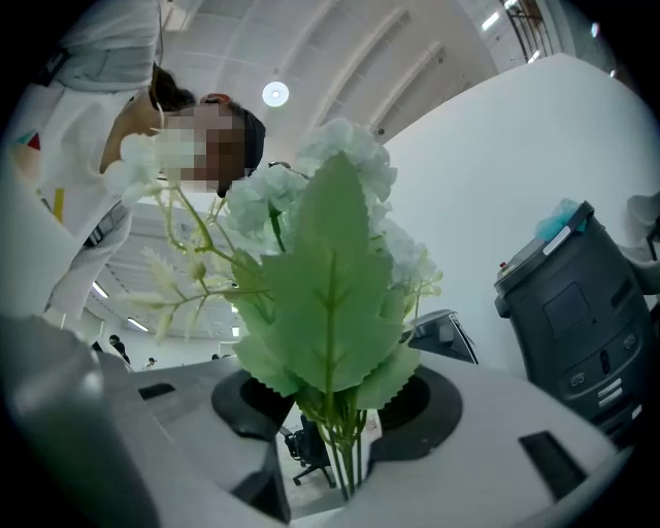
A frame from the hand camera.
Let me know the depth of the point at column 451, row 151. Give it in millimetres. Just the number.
1115
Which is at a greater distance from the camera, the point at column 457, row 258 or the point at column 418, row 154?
point at column 418, row 154
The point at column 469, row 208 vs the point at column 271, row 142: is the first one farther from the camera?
no
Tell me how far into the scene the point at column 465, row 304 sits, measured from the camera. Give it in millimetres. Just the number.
978
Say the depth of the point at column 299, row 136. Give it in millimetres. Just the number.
3576
